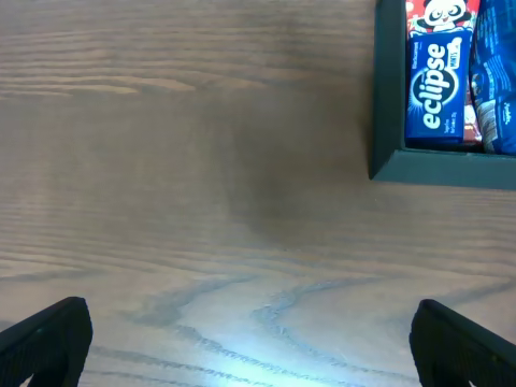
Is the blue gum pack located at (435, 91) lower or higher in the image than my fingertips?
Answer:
higher
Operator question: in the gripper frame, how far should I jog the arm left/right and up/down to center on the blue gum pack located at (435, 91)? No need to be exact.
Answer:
13 cm right, 3 cm up
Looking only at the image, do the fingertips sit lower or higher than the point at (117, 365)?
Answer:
higher
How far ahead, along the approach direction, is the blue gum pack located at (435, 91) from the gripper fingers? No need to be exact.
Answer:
about 18 cm
